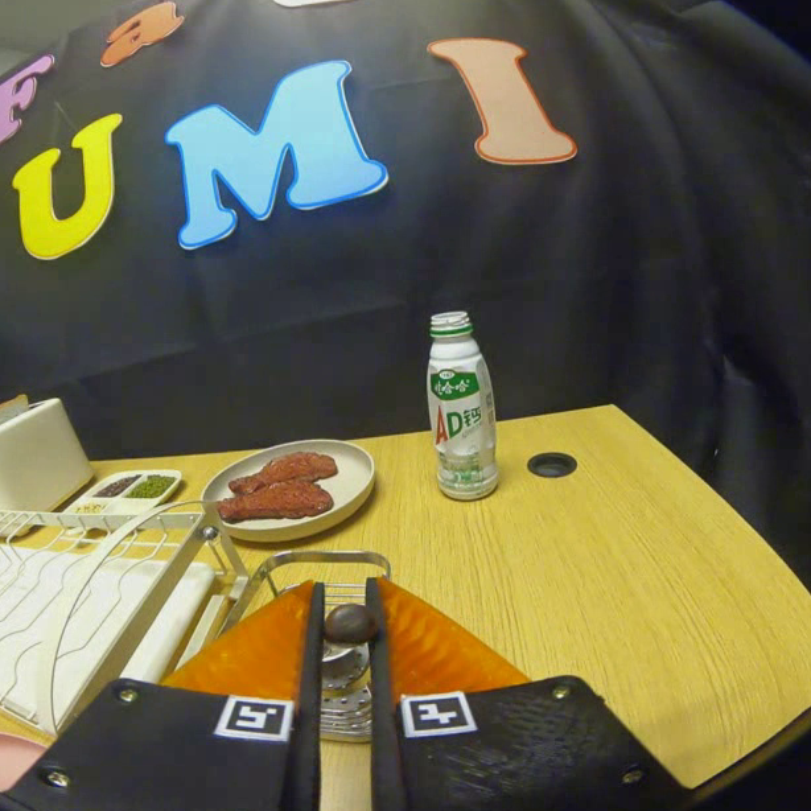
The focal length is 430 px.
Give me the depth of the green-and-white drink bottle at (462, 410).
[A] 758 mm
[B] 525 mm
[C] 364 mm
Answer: [C] 364 mm
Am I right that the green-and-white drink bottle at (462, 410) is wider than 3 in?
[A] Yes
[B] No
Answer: [B] No
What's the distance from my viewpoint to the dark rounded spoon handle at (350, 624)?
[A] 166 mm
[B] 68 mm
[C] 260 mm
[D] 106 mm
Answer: [D] 106 mm
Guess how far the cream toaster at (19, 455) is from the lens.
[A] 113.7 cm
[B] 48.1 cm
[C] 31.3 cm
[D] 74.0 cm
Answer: [B] 48.1 cm
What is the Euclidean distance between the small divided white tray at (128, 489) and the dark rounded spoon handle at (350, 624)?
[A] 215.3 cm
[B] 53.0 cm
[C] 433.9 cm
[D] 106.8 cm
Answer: [B] 53.0 cm
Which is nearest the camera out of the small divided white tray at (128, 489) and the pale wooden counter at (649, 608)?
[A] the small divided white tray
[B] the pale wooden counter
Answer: [B] the pale wooden counter
